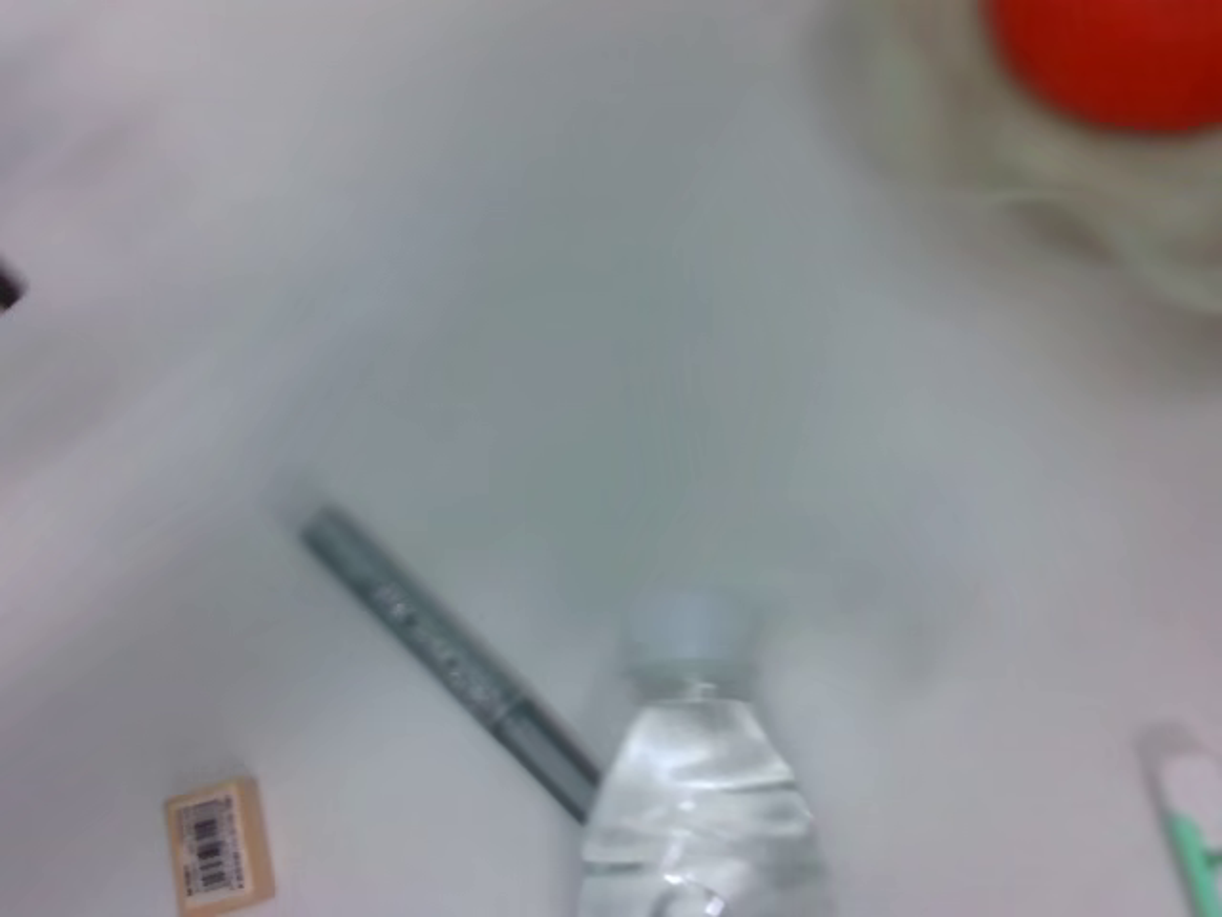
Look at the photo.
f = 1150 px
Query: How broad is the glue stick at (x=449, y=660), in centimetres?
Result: 1.5
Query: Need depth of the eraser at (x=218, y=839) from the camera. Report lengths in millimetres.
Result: 306
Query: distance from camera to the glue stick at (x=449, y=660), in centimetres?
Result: 31.5
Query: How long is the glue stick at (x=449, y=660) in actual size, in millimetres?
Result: 115
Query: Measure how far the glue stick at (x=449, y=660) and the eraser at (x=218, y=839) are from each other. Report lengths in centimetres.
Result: 7.5
